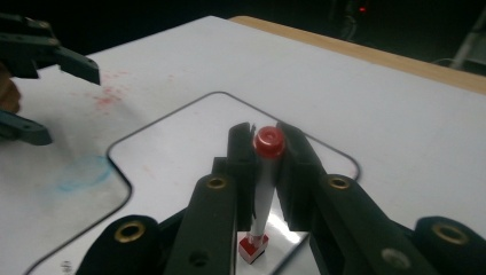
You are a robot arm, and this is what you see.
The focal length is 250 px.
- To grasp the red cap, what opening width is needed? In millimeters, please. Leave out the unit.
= 11
